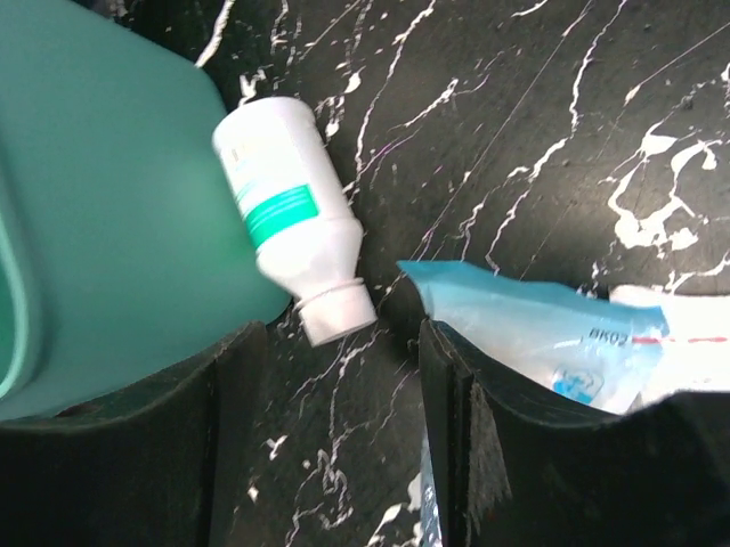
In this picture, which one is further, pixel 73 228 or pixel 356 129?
pixel 356 129

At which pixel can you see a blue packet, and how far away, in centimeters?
[536, 325], 14.3 centimeters

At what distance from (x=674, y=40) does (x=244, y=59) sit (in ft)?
0.616

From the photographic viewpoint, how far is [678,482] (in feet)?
0.116

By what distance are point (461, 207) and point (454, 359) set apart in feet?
0.310

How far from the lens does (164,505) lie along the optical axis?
0.237 feet

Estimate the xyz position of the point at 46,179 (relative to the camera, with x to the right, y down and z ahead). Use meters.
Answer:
(-0.096, -0.029, 0.133)

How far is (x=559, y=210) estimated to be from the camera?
16.7 centimetres

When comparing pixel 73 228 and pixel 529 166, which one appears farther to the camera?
pixel 529 166

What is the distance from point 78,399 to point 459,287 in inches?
5.21

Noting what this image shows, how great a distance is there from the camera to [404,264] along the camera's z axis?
18.1 centimetres

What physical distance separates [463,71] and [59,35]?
15.0 centimetres

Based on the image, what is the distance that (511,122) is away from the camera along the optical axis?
0.173 m

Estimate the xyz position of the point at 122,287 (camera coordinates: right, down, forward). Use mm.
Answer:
(-78, 3, 143)

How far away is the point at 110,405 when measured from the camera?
77mm

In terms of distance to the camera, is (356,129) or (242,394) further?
(356,129)

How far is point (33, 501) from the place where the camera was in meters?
0.048

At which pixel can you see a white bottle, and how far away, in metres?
(291, 211), 0.171 metres

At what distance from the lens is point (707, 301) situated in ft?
0.472
